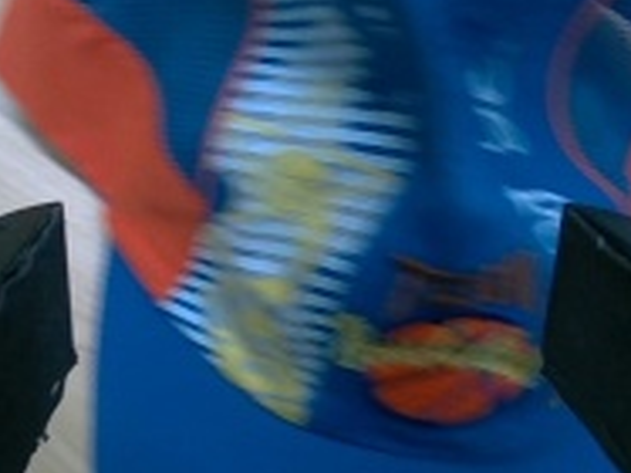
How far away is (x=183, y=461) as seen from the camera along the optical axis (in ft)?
0.596

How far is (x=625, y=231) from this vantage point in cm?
9.0

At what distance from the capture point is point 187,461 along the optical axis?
0.596ft

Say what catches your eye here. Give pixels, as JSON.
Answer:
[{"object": "cap", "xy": [409, 136]}]

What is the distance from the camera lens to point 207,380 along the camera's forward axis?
18.5 centimetres

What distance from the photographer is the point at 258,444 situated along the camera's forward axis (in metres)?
0.183

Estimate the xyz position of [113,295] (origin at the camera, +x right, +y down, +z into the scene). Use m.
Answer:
(-0.054, 0.016, 0.191)

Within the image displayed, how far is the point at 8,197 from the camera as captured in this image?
19.9cm

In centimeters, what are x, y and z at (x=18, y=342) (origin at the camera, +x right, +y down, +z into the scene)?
(-3.2, 1.2, 7.8)

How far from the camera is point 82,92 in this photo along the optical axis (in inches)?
7.41

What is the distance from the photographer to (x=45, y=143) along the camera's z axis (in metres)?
0.204
